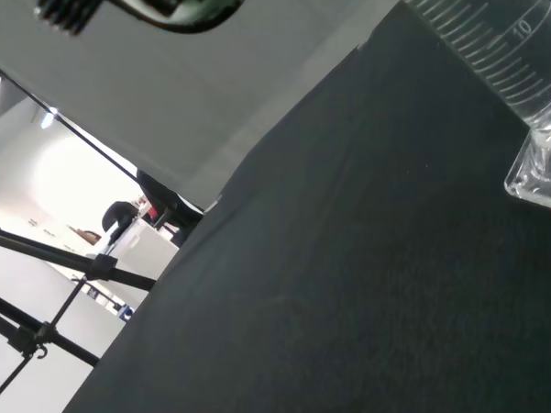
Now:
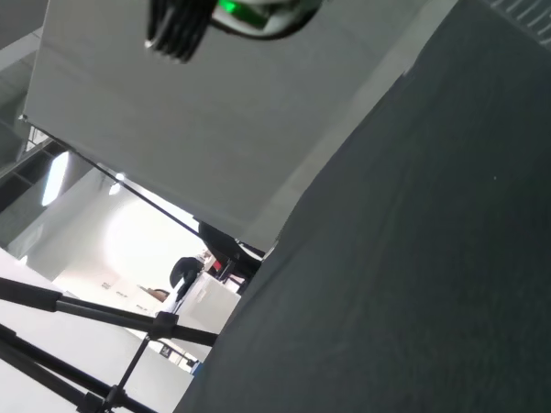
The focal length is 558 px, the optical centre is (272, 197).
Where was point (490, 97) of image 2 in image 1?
[431, 92]
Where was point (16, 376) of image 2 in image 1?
out of view
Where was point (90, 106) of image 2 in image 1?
[34, 36]
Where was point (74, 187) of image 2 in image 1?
[5, 116]
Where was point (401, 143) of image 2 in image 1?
[348, 119]
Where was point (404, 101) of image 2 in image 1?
[355, 77]
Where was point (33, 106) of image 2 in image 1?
out of view
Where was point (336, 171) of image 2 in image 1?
[284, 135]
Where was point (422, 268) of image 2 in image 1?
[356, 238]
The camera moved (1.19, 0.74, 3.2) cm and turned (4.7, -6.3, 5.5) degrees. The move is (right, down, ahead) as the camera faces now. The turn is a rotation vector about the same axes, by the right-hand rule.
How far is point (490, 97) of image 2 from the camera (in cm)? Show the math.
In image 1: (431, 92)
Lens distortion: small
With the camera's turn undone = (431, 92) rotated by (-4.7, 6.3, -5.5) degrees = (488, 118)
Parallax in y = 118 - 97 = 21 px
Pixels from centre = 118 - 197 = -79 px
Depth = (focal length * move down - pixels from centre * move ahead) / parallax = (558 * 0.74 - (-79) * 3.2) / 21 = (412.92 - (-252.8)) / 21 = 665.72 / 21 = 31.7 cm
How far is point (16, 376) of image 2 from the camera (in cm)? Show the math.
In image 1: out of view, so can't triangulate
Depth by eye: about 219.1 cm
